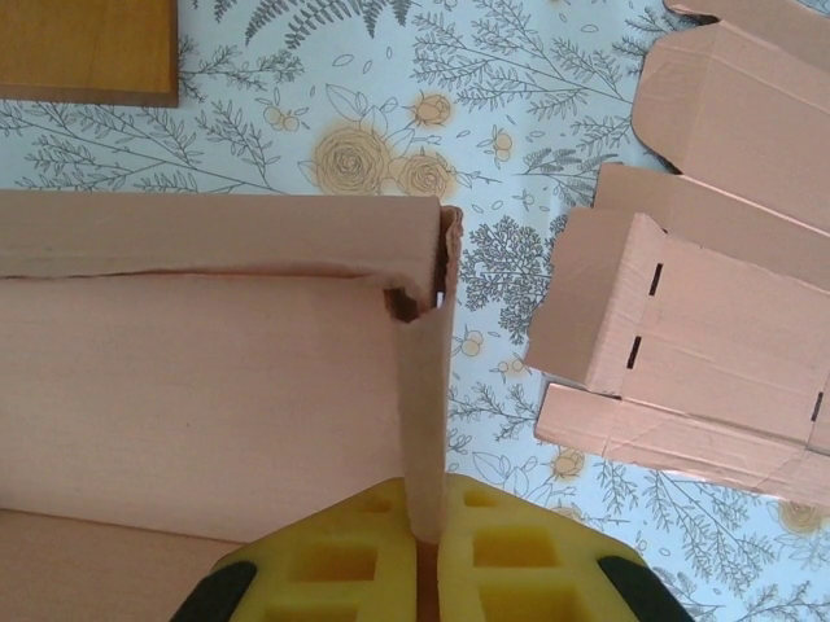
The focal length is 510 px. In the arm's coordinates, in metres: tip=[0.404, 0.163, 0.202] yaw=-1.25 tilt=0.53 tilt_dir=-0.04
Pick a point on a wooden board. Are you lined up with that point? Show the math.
Wooden board: pixel (79, 51)
Where the gripper would land: (351, 394)
Error right in the image ≈ -0.127 m
Error up in the image ≈ 0.167 m
Image right, in the arm's axes = (cos(yaw), sin(yaw)) = (cos(-1.25), sin(-1.25)) = (0.315, -0.949)
Image up, in the arm's axes = (-sin(yaw), cos(yaw)) = (0.949, 0.315)
Move = error right × image right + error up × image up = -0.127 × (0.315, -0.949) + 0.167 × (0.949, 0.315) = (0.118, 0.173) m
New position = tip + move = (0.404, 0.163) + (0.118, 0.173) = (0.522, 0.336) m
Length of the move = √(0.118² + 0.173²) = 0.209 m
Lined up (within 0.02 m)? 0.209 ≥ 0.02, so no
